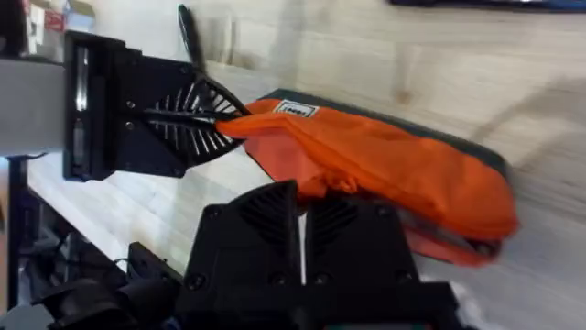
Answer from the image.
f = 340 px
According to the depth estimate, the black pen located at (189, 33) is 0.398 m from the camera.
